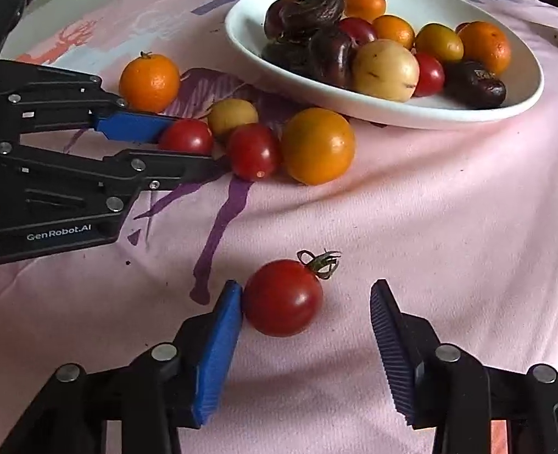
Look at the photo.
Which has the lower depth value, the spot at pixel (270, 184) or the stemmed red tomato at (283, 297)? stemmed red tomato at (283, 297)
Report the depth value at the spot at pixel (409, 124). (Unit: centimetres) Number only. 16.7
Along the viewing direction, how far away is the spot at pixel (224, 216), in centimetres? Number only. 16.7
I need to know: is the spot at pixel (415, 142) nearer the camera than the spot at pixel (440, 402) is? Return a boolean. False
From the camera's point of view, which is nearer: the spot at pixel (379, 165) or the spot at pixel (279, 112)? spot at pixel (379, 165)
